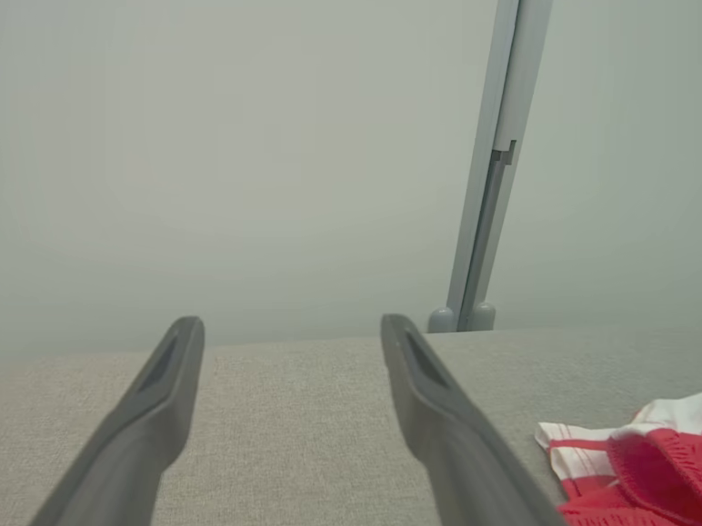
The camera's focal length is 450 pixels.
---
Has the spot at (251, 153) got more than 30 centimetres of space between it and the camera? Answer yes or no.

yes

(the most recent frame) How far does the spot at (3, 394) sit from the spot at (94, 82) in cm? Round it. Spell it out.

thirty-eight centimetres

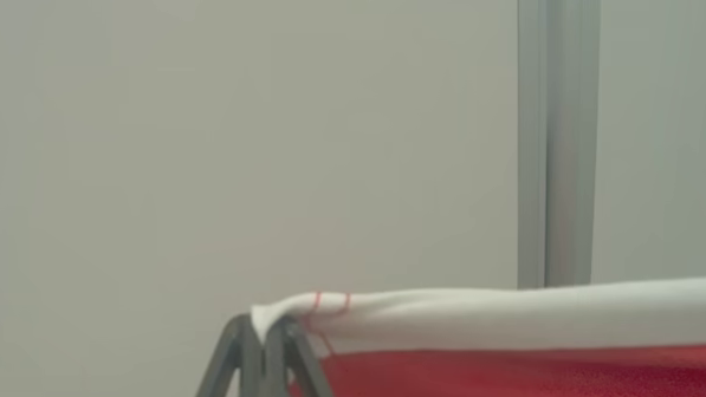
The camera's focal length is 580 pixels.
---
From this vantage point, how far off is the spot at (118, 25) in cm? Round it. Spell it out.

thirty-six centimetres

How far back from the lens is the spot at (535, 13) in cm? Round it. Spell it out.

forty-eight centimetres

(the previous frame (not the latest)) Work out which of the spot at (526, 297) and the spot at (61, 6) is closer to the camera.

the spot at (61, 6)

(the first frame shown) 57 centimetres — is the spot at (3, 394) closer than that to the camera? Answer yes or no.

yes

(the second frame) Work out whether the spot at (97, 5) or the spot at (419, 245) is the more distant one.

the spot at (419, 245)

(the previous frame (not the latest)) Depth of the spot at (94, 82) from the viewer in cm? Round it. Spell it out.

fifty-one centimetres

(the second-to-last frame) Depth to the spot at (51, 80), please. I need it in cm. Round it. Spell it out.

fifty centimetres

